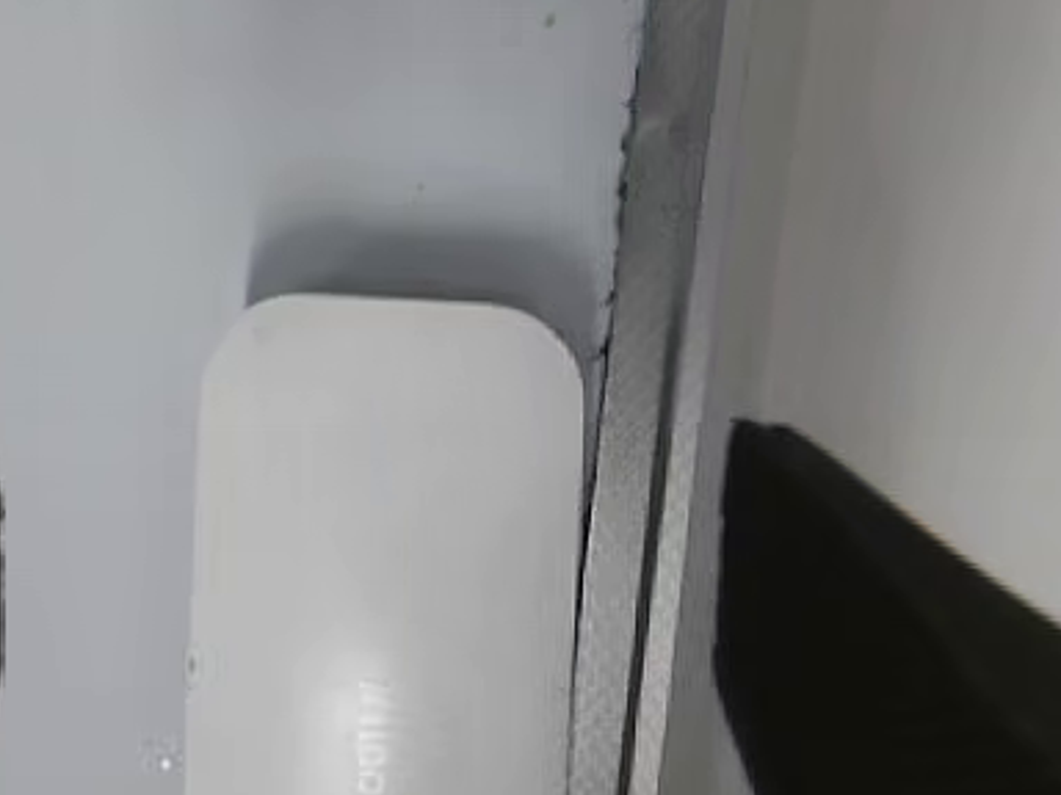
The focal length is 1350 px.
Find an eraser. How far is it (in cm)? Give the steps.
Position in the image: (371, 633)
Opposite edges: (192, 621), (570, 635)
Size in pixels = sqrt((570 - 192)^2 + (635 - 621)^2) = 378 px
True size ≈ 6.8 cm
Distance = focal length * true size / size in pixels = 1350 * 6.8 / 378 = 24.3 cm
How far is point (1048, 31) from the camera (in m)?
0.232
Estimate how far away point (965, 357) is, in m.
0.238
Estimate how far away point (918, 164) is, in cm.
23.6
